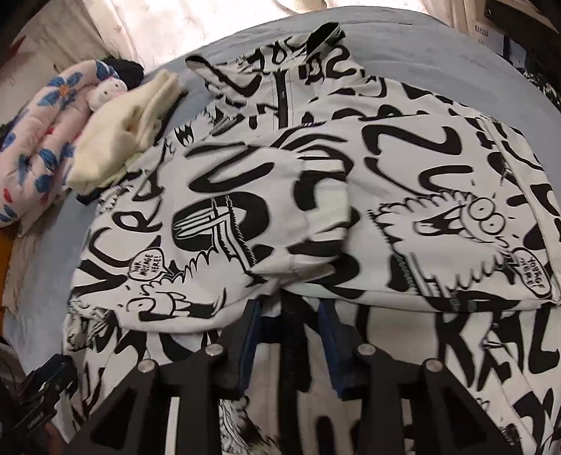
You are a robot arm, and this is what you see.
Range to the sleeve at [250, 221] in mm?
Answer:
176 millimetres
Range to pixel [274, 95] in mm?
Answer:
295 millimetres
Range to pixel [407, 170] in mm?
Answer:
182 millimetres
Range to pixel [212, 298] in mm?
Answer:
163 millimetres
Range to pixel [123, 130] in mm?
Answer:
318 millimetres
